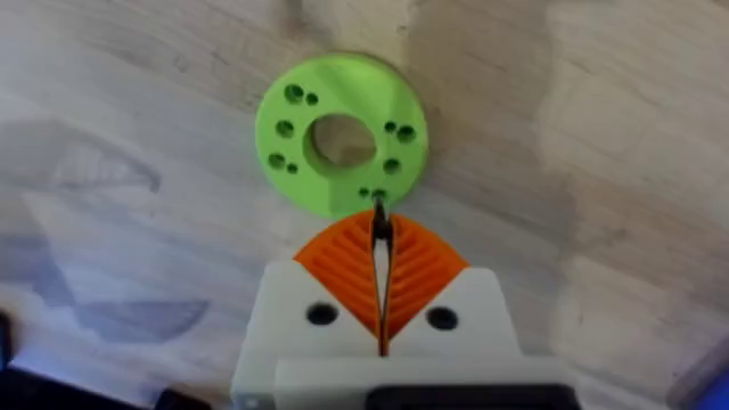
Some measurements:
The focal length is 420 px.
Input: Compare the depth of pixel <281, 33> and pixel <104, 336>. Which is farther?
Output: Pixel <104, 336>.
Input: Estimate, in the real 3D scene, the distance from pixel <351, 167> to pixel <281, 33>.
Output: 77 mm.
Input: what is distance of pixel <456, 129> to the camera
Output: 222 mm.
